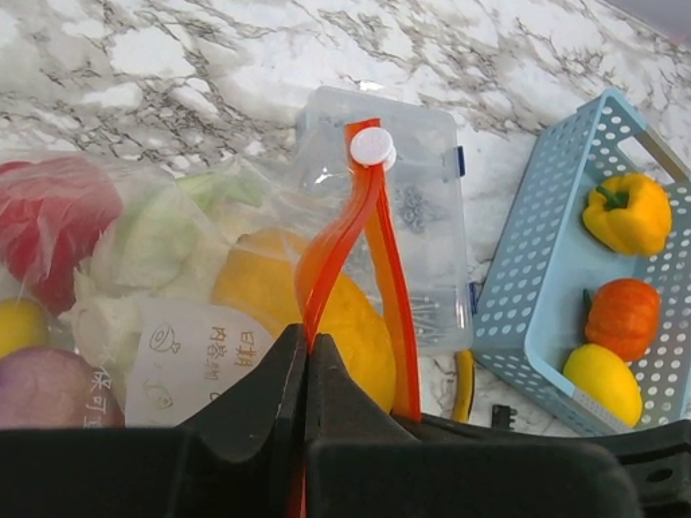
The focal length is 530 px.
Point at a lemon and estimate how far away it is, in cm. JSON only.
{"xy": [10, 326], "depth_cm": 26.4}
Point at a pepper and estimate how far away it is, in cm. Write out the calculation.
Position in the image: (628, 213)
Opposite edges: (627, 174), (627, 253)
Size in pixels = 253 - 174 = 79 px
Actual size ≈ 8.3 cm
Depth = focal length × actual size / size in pixels = 530 × 8.3 / 79 = 55.7 cm
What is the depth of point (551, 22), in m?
0.607
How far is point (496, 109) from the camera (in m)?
0.541
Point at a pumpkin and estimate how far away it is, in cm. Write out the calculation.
Position in the image: (623, 326)
Opposite edges: (608, 348), (642, 281)
Size in pixels = √((642 - 608)² + (348 - 281)²) = 75 px
Actual size ≈ 7.4 cm
Depth = focal length × actual size / size in pixels = 530 × 7.4 / 75 = 52.3 cm
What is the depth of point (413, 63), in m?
0.496
